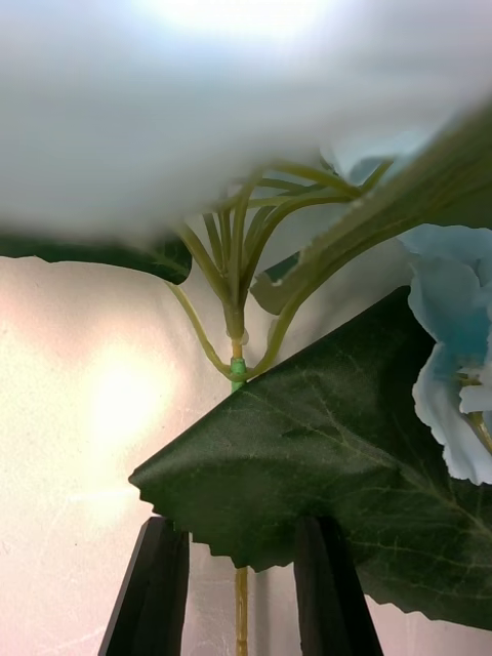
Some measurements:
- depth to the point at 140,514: 11 cm
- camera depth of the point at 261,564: 10 cm
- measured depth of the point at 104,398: 12 cm
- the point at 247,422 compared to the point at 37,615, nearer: The point at 247,422
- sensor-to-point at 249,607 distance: 11 cm
